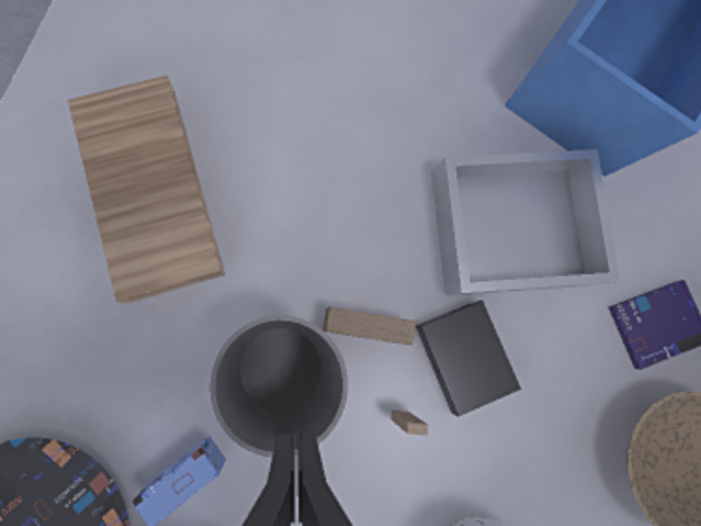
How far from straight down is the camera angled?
About 10°
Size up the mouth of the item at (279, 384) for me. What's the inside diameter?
About 6.9 cm
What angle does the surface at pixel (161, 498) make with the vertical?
About 90°
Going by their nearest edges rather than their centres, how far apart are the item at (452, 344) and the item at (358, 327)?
About 0.8 cm
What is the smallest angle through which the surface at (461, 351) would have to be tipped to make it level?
About 0°
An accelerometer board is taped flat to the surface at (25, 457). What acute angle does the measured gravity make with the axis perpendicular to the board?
About 31°
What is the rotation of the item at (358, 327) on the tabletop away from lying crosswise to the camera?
About 9°
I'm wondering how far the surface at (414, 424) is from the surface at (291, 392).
About 9.5 cm
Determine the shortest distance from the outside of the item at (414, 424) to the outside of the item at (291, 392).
About 5.3 cm
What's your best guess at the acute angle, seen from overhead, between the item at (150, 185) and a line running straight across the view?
About 72°
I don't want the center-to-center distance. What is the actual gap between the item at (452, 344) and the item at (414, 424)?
About 2.9 cm
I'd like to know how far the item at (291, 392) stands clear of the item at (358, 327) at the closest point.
About 0.7 cm
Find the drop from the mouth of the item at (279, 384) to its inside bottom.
About 10.7 cm
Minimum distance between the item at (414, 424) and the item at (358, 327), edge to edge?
About 4.9 cm
